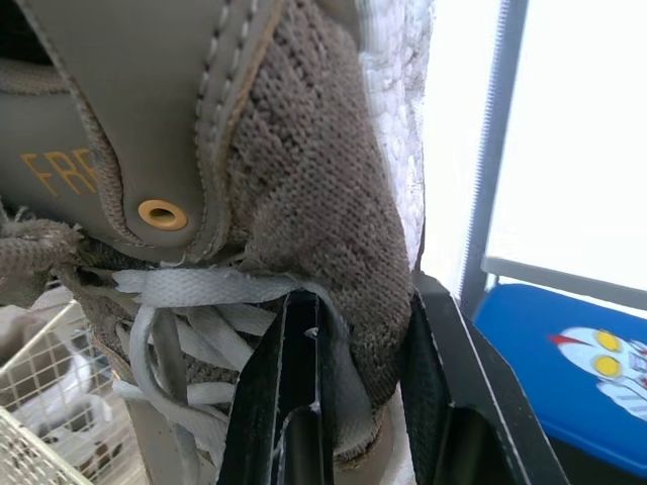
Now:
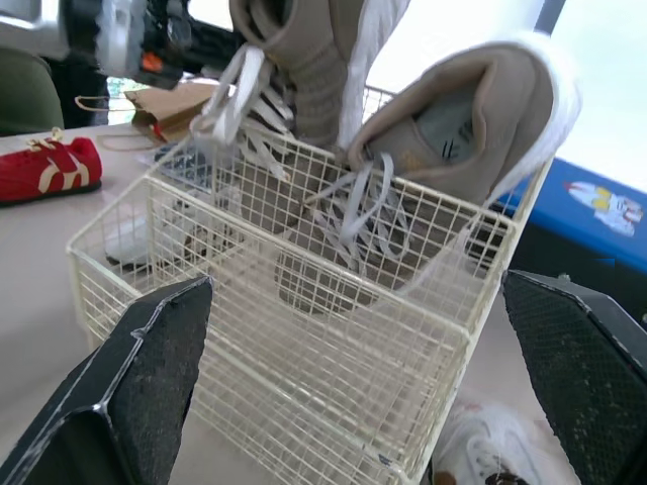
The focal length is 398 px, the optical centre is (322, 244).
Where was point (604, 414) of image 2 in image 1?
on the gripper
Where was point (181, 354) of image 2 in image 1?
on the gripper
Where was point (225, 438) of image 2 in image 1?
out of view
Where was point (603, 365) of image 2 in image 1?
on the gripper
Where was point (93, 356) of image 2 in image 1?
on the gripper
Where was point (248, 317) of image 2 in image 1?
out of view
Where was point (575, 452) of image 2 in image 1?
on the gripper
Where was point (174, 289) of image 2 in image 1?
on the gripper
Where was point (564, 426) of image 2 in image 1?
on the gripper
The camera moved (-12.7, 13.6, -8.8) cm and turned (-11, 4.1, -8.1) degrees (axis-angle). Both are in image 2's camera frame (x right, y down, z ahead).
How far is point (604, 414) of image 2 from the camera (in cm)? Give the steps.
In image 1: it moves with the camera, so can't triangulate
Depth ≈ 6.5 cm
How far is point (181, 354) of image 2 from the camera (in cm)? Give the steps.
In image 1: it moves with the camera, so can't triangulate
Depth ≈ 8.1 cm
